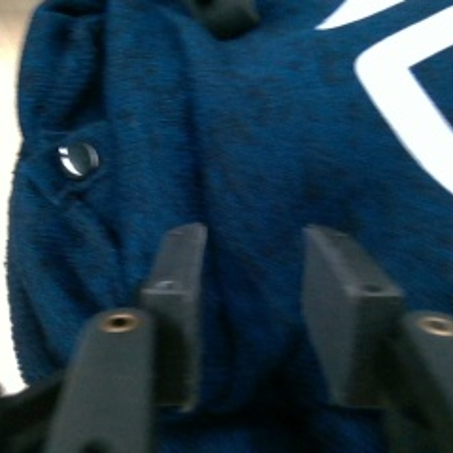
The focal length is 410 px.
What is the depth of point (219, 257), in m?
0.120
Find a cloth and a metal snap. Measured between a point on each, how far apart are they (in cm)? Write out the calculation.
Cloth: at (267, 121), depth ≈ 14.7 cm
Metal snap: at (78, 159), depth ≈ 14.5 cm
Gap in the image plane ≈ 6.8 cm
Depth gap = 14.7 - 14.5 = 0.2 cm
Straight-line distance = sqrt(gap in the image plane^2 + depth gap^2) = sqrt(6.8^2 + 0.2^2) = 6.8 cm
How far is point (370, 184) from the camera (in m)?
0.134
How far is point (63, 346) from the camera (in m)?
0.102
